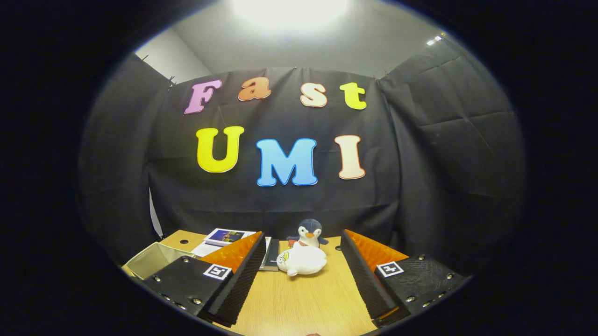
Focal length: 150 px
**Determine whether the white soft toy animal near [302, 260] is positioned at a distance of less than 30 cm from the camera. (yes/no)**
No

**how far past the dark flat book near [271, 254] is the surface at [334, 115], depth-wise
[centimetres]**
35.1

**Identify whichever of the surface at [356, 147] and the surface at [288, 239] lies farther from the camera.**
surface at [356, 147]

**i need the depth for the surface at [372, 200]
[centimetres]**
87.4

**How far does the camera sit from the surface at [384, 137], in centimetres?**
88.0

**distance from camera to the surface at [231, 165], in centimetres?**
85.2

